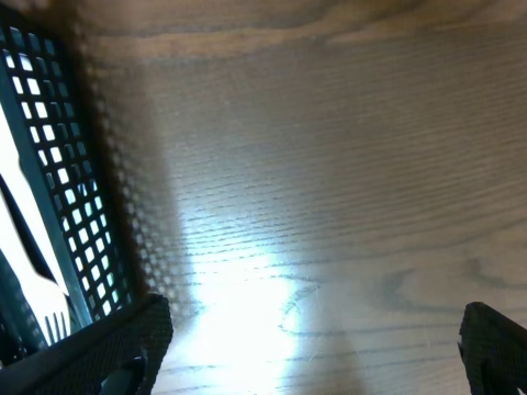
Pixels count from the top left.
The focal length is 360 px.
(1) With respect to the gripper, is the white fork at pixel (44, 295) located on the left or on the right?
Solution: left
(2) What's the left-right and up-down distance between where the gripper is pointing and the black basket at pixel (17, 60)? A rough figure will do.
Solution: left by 15 cm / up by 6 cm
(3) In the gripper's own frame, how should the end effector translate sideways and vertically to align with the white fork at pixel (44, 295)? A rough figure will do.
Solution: left by 20 cm / down by 10 cm
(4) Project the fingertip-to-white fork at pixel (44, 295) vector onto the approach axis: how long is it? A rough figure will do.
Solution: approx. 13 cm
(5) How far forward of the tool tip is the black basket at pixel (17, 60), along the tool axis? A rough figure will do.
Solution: approx. 11 cm
